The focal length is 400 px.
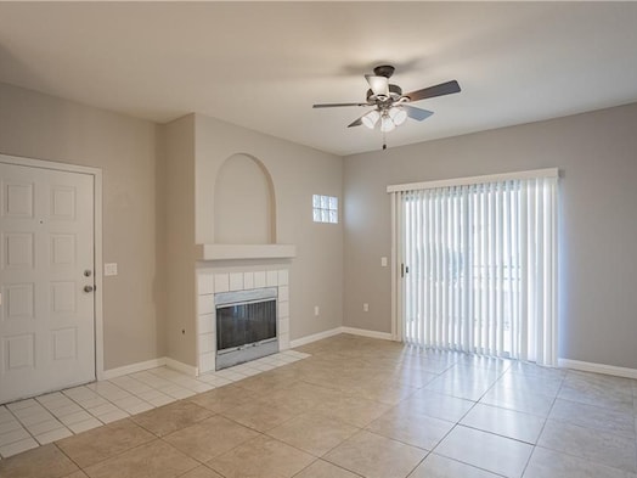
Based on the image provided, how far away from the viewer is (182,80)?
10.9ft

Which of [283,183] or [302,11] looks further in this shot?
[283,183]

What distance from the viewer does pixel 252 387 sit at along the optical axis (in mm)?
3802

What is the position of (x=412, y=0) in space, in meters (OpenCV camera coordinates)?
(0.53, -1.35, 2.29)

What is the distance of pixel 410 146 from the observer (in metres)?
5.55

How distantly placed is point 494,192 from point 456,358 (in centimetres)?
199

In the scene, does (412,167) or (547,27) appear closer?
(547,27)

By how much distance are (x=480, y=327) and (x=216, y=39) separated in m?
4.19

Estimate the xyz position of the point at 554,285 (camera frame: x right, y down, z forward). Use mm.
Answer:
(2520, 494, 4394)

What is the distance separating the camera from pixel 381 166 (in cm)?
583

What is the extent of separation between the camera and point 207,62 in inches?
118

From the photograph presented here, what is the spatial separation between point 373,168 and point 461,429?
3.83 meters

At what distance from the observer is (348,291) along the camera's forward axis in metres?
6.18

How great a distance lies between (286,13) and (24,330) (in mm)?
3403

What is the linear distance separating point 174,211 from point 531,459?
3834 mm

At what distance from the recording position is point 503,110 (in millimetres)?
4197

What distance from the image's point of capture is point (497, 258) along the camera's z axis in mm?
4775

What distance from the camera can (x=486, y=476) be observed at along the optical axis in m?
2.36

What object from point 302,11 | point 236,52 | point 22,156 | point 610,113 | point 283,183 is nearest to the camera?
point 302,11

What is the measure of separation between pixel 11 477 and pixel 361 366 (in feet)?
10.3

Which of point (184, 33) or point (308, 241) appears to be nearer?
point (184, 33)

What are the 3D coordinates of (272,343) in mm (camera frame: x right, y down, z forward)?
(-571, 1300, 4969)

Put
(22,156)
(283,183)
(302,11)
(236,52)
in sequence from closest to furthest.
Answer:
(302,11) < (236,52) < (22,156) < (283,183)
